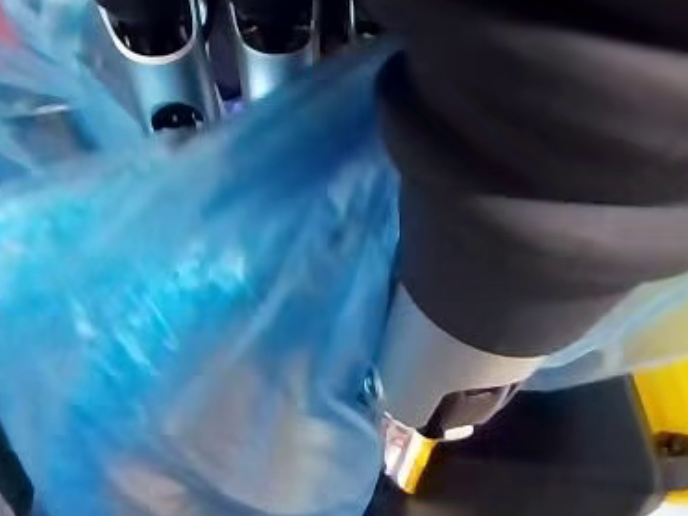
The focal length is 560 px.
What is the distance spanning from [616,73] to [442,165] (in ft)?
0.068

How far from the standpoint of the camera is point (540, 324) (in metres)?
0.071

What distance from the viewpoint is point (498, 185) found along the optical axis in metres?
0.060

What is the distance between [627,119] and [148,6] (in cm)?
7.1

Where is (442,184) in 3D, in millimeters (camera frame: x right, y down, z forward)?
(11, -8, 63)

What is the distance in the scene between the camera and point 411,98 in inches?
2.51

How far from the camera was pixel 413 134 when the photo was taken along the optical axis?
6.4 cm

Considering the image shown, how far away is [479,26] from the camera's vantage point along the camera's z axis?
0.162 ft

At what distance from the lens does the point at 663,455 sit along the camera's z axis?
0.328 metres

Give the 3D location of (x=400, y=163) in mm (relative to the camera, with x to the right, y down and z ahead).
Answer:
(7, -12, 68)

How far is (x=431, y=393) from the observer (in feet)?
0.277

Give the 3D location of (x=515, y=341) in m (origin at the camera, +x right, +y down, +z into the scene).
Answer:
(0.022, 0.011, 0.071)

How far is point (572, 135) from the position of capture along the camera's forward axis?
0.051 metres

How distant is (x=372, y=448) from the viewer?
13.4 cm
